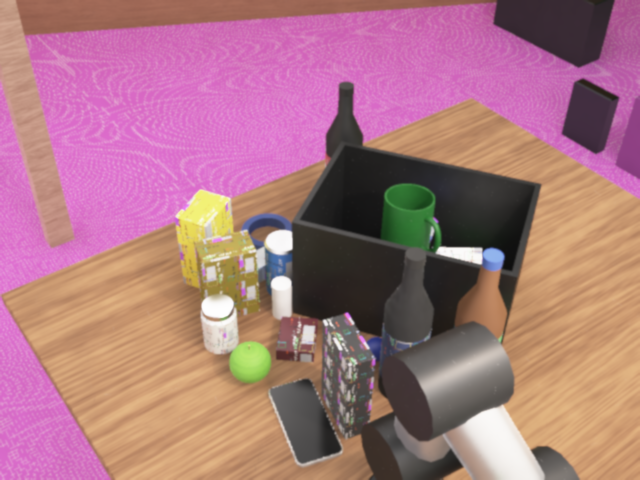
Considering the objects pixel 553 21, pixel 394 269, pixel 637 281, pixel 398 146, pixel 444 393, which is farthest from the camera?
pixel 553 21

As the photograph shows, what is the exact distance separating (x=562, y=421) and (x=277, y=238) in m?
0.58

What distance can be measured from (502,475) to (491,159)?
1.05m

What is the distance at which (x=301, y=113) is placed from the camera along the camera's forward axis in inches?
132.24

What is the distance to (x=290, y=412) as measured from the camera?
1.31 meters

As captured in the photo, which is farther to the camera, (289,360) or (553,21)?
(553,21)

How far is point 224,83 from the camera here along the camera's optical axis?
11.608 feet

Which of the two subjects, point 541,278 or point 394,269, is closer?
point 394,269

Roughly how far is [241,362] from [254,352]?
2.7cm

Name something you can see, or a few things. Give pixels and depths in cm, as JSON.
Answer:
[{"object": "cylinder", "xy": [281, 297], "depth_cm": 144.4}, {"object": "phone", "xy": [305, 422], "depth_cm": 130.0}]

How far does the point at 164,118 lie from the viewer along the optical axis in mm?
3318

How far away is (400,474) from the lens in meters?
1.01

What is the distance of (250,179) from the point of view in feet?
9.86

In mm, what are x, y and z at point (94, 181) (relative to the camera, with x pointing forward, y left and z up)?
(2986, 838, 217)

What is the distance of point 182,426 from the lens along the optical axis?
51.23 inches

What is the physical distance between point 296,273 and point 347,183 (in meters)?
0.25

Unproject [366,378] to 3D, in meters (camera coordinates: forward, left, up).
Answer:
(1.203, -0.070, -0.207)

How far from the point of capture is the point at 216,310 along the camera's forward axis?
1363mm
